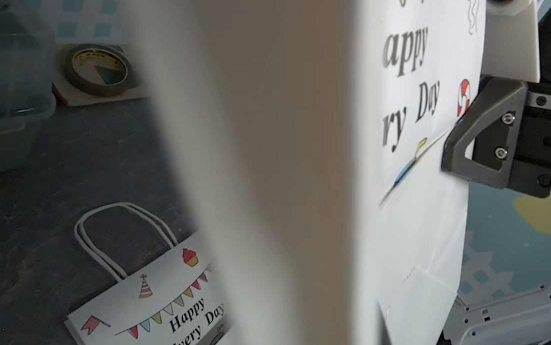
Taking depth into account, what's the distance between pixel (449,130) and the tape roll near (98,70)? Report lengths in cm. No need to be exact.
68 cm
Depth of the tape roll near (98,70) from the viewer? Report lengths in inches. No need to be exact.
27 in
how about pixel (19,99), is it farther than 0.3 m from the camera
Yes
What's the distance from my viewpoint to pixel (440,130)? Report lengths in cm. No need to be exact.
14 cm
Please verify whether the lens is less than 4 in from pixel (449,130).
No
